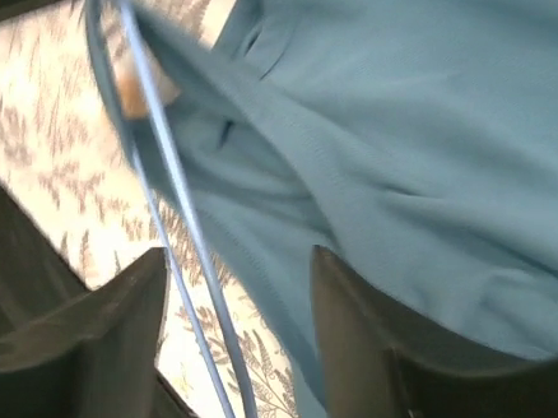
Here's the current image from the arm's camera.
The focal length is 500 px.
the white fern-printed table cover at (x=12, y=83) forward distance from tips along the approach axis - 25 centimetres
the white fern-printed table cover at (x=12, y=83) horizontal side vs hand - left
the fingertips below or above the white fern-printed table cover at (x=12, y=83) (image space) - below
